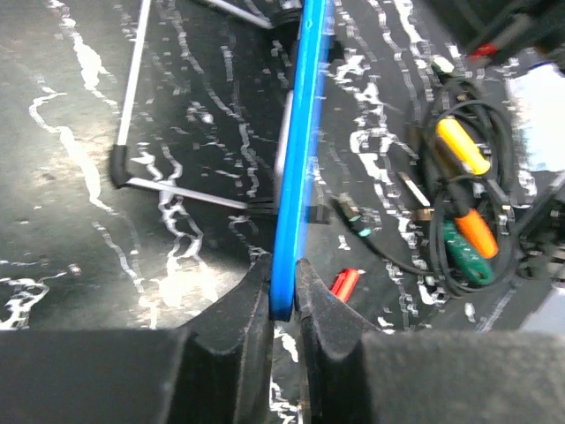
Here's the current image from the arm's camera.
Is pixel (x=415, y=29) farther from the camera than pixel (x=143, y=49), or is it the other way around? Reply in plain English. Answer: Pixel (x=415, y=29) lies farther out.
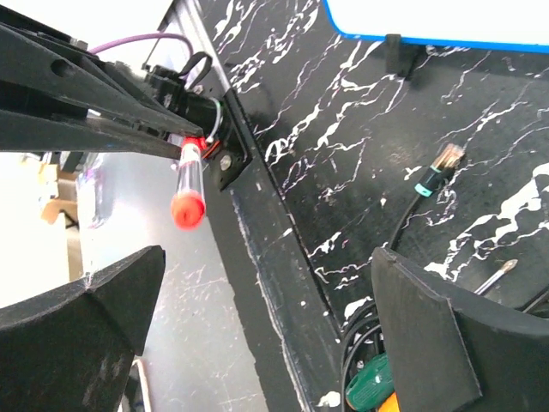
Is pixel (x=532, y=81) farther from the camera than pixel (x=235, y=139), or is it the other way around? Reply in plain English. Answer: Pixel (x=235, y=139) lies farther out.
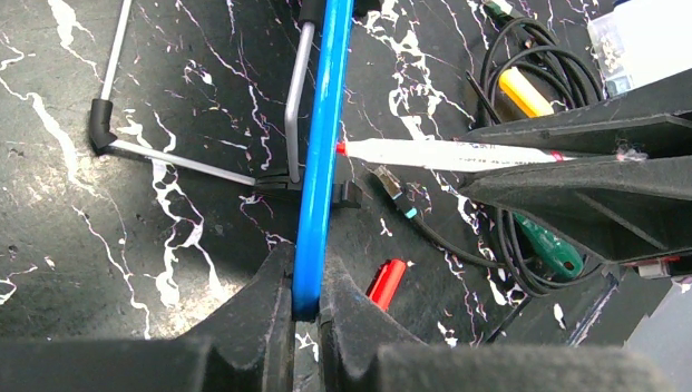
Is pixel (x=409, y=109) farther from the camera than pixel (x=556, y=219), or is it the other way around? Reply in plain English. Answer: Pixel (x=409, y=109) lies farther out.
